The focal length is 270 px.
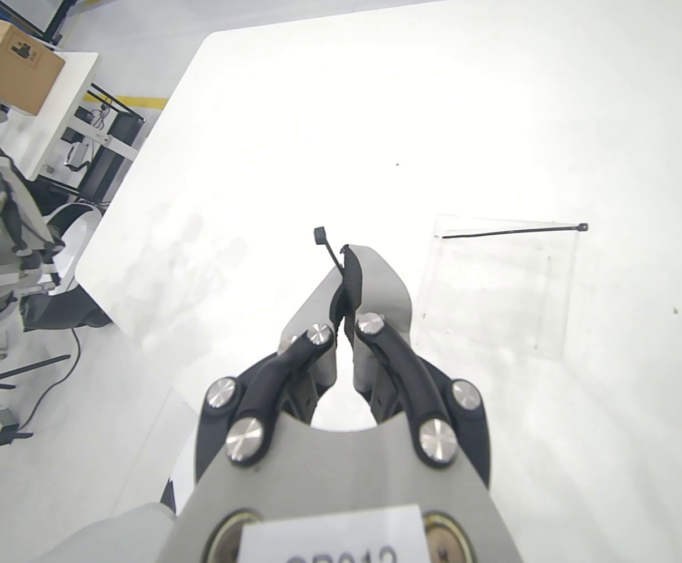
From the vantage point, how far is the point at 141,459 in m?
1.35

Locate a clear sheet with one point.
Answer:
[491,300]

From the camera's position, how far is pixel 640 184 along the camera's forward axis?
0.592 feet

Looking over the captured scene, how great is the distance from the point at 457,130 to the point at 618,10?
0.17 metres

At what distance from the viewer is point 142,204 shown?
0.48m

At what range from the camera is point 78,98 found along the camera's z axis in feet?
3.36

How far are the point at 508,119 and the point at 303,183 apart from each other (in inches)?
9.16

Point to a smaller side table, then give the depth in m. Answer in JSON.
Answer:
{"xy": [73, 93], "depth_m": 1.019}

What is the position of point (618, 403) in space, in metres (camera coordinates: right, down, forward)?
(0.191, 0.083, 0.168)

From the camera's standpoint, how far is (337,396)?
0.819ft

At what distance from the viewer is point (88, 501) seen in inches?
57.88

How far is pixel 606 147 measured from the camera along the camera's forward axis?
192 millimetres

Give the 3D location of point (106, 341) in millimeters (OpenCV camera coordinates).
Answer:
(-1471, 371, 1654)

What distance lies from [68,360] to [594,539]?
8.489 ft

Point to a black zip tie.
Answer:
(329, 250)

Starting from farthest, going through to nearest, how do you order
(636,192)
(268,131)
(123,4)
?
1. (123,4)
2. (268,131)
3. (636,192)

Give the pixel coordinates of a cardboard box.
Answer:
(20, 64)

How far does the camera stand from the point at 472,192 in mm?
233

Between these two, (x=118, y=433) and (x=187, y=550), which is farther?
(x=118, y=433)

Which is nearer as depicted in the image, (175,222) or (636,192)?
(636,192)

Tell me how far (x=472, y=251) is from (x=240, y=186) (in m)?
0.33
